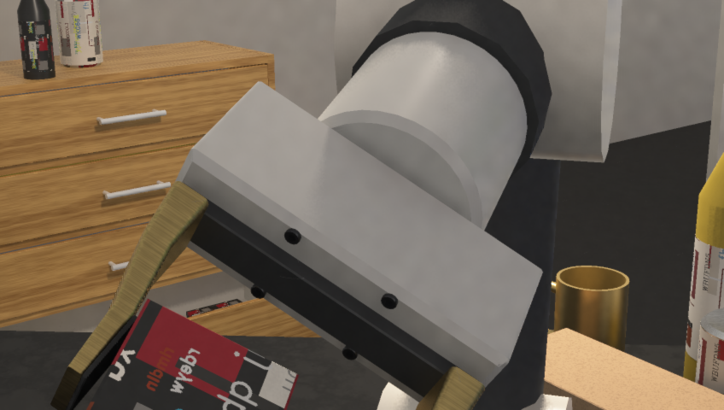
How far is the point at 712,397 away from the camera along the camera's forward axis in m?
0.816

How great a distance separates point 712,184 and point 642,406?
8.50 inches

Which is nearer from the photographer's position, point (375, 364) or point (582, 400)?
point (375, 364)

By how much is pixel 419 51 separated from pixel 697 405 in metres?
0.533

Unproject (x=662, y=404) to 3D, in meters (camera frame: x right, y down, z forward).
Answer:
(0.231, 0.153, 0.806)

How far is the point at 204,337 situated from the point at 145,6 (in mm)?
3065

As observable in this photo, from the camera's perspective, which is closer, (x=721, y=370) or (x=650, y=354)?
(x=721, y=370)

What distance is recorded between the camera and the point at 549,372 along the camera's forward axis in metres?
0.860

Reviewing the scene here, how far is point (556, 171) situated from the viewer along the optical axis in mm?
621

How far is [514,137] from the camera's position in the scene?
1.238 ft

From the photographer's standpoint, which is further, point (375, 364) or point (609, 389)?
point (609, 389)

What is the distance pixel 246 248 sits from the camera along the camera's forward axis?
1.009ft

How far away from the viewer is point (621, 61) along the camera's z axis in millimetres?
4663

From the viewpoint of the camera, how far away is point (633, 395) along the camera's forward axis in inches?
32.28

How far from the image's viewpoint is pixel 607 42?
415 millimetres

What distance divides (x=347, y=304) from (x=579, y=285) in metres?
0.769

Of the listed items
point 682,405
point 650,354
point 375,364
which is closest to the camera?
point 375,364

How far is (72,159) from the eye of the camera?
2.045 metres

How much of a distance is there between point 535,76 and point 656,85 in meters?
4.676

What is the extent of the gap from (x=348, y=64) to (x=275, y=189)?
136mm

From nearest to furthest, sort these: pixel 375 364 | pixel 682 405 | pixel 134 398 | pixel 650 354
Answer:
pixel 134 398 < pixel 375 364 < pixel 682 405 < pixel 650 354

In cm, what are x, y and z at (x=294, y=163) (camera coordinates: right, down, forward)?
(-2.1, -1.3, 32.1)

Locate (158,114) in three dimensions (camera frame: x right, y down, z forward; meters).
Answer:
(-0.405, -0.181, 2.086)
